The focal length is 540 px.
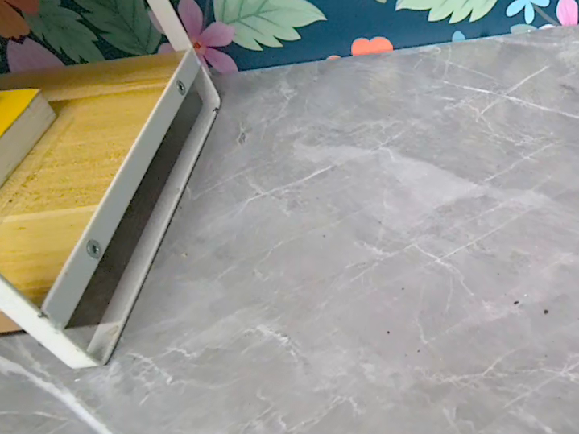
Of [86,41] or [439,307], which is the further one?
[86,41]

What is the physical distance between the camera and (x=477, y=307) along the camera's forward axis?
8.76 inches

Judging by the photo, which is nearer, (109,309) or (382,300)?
(382,300)

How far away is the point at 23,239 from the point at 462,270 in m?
0.189

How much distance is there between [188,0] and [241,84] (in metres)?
0.077

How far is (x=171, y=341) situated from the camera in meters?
0.271

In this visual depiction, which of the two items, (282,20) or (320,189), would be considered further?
(282,20)

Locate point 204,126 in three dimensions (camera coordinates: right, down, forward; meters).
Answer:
(-0.047, -0.052, 0.399)

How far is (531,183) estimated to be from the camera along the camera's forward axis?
10.45 inches

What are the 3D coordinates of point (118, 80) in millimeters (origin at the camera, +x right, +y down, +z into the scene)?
(-90, -72, 392)

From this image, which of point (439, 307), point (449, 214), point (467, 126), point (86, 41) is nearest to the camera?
point (439, 307)

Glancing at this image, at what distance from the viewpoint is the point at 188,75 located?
1.269 feet

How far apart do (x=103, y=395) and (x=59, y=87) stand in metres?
0.205

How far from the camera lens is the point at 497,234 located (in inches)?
9.80

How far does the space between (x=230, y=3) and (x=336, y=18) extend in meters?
0.075

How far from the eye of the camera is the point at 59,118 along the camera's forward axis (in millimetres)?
371

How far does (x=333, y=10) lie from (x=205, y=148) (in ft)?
0.488

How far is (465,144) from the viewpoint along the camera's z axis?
0.307m

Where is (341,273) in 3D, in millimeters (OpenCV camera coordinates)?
(25, 25, 265)

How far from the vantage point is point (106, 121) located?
354 mm

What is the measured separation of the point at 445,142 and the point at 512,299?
0.121 meters

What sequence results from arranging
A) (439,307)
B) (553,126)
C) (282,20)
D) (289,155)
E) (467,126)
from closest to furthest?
(439,307) → (553,126) → (467,126) → (289,155) → (282,20)

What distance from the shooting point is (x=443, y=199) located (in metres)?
0.279
